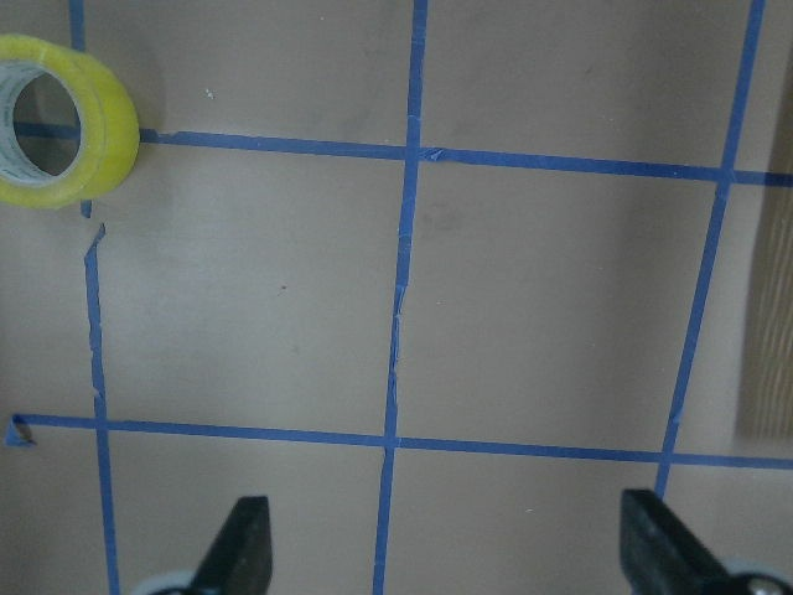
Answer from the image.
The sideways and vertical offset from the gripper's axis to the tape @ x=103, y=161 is 21.3 cm to the left and 12.4 cm up.
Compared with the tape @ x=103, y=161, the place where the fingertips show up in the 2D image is lower.
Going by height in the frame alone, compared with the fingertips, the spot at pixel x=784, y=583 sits lower.
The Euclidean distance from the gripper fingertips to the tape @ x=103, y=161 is 34.8 cm.
